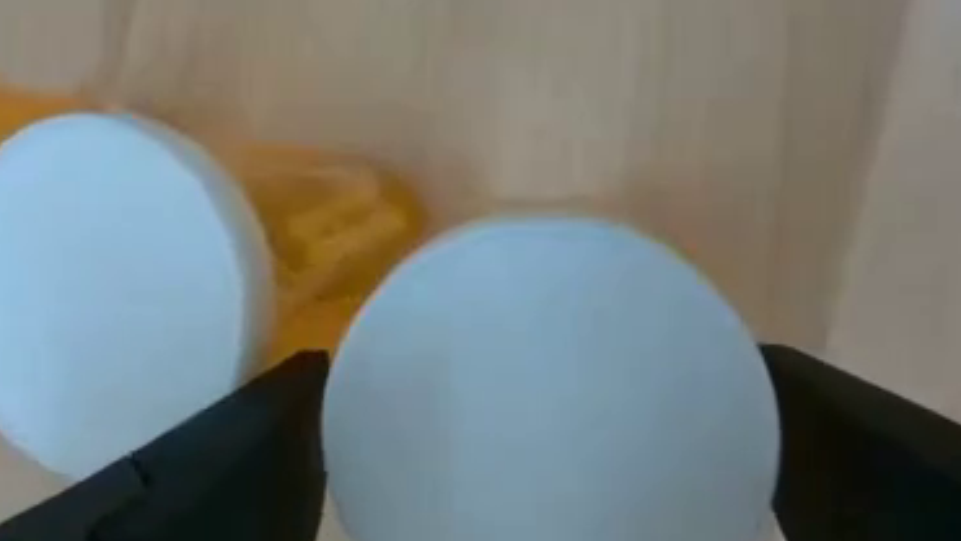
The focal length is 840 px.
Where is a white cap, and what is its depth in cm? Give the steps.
Position in the image: (553, 430)
Opposite edges: (325, 437), (778, 437)
Apparent span = 778 - 325 = 453 px
Real span ≈ 4.4 cm
Distance = focal length × real span / apparent span = 840 × 4.4 / 453 = 8.2 cm
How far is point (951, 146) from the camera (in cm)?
26.2
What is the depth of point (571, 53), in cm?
14.8
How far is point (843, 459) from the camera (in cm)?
8.3
